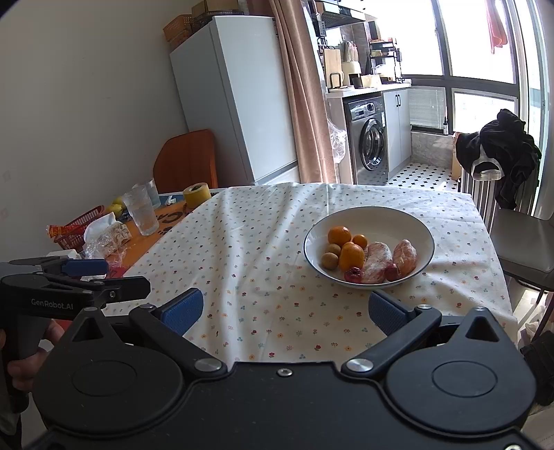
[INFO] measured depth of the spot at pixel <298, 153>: 140.6 centimeters.
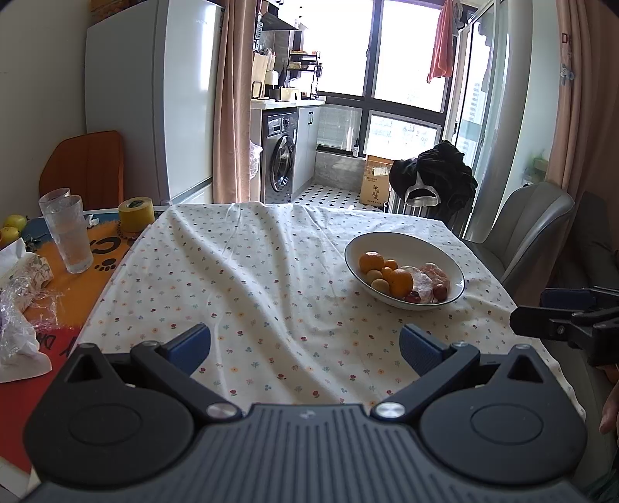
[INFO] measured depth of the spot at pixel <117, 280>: 38.1 centimeters.
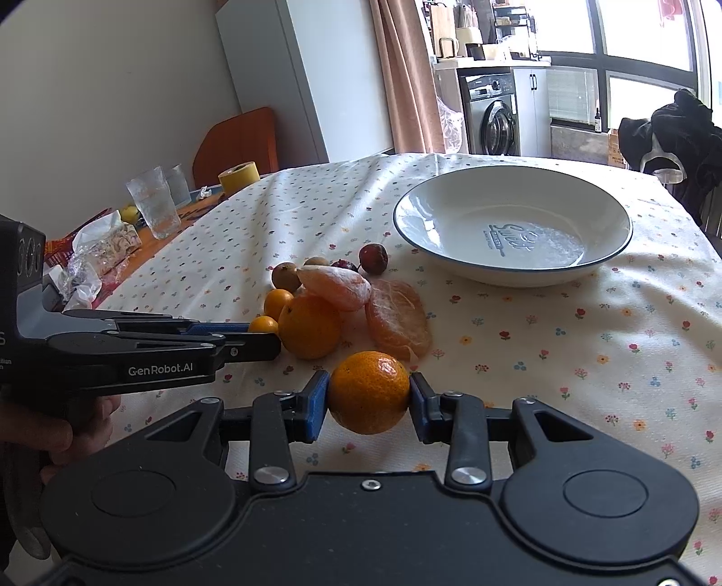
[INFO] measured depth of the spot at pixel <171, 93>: 101.0 centimeters.
